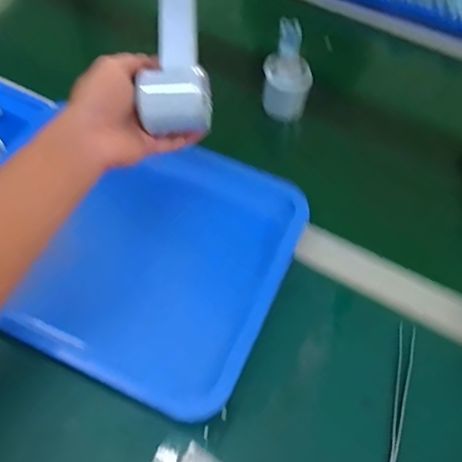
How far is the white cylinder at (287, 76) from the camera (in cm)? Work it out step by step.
Opposite edges: (287, 17), (287, 122)
True size ~ 14.0 cm
Apparent size = 122 - 17 = 105 px
Focal length ~ 480 px
Distance from the camera = focal length * true size / apparent size = 480 * 14.0 / 105 = 64.0 cm
